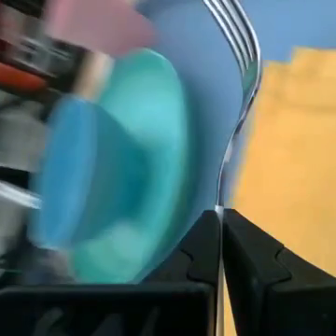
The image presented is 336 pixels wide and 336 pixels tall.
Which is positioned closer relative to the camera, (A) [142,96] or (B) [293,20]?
(B) [293,20]

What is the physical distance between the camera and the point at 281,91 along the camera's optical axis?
0.637 feet

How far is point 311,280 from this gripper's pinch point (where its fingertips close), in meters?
0.05

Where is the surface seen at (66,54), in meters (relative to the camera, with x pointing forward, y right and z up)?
(0.590, -0.195, 0.217)

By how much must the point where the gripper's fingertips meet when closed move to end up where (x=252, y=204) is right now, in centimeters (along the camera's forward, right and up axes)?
(8.3, 3.7, -0.5)

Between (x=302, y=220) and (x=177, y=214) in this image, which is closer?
(x=302, y=220)

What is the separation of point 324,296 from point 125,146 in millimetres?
255

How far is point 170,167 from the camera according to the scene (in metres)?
0.28

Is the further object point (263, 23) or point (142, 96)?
point (142, 96)

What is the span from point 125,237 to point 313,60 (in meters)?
0.24

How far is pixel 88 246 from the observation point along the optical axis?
34.8cm

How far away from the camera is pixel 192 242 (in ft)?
0.25

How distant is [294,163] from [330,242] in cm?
4.8

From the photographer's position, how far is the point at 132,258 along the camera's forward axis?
297 mm

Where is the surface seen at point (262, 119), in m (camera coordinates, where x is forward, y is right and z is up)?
(0.200, 0.064, 0.033)

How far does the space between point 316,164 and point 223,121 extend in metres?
0.10

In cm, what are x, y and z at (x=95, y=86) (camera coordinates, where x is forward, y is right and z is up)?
(50.8, -11.9, 13.5)

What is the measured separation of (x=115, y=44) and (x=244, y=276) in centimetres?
35.1

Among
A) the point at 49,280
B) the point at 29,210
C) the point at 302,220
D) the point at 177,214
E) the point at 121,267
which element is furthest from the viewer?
the point at 29,210

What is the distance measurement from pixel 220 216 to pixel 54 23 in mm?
337

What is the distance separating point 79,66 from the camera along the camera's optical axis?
0.58 meters

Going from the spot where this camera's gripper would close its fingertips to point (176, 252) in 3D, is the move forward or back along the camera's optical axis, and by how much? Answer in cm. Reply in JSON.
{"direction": "back", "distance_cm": 3.7}

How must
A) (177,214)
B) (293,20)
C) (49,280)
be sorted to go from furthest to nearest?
(49,280) → (177,214) → (293,20)

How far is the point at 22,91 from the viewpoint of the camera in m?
0.56

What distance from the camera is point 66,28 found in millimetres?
334

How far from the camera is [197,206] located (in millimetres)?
246

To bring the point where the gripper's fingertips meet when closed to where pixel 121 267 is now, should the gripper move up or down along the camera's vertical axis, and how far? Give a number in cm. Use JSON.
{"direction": "down", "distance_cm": 7.9}
